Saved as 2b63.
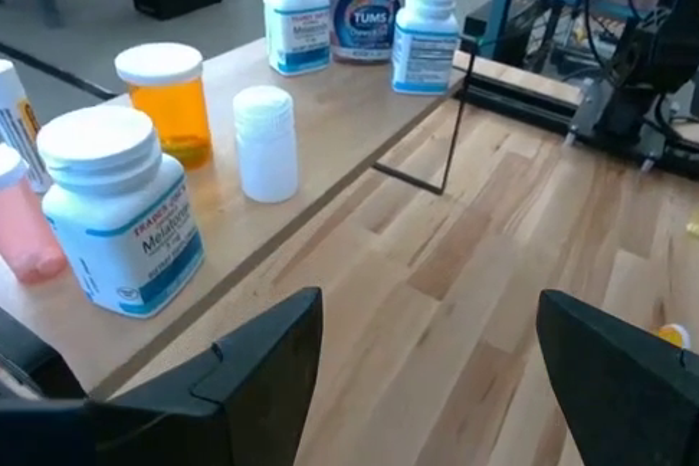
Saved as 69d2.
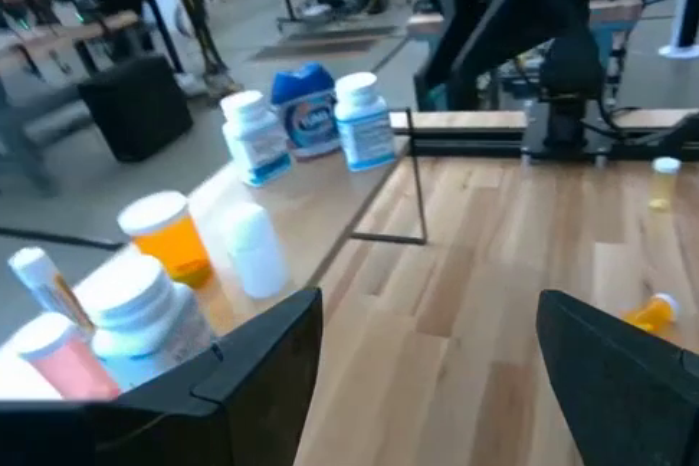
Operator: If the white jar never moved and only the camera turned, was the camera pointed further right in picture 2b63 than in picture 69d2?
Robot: yes
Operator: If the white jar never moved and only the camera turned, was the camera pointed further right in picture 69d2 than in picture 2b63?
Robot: no
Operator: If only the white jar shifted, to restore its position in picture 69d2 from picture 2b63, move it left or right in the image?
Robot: right
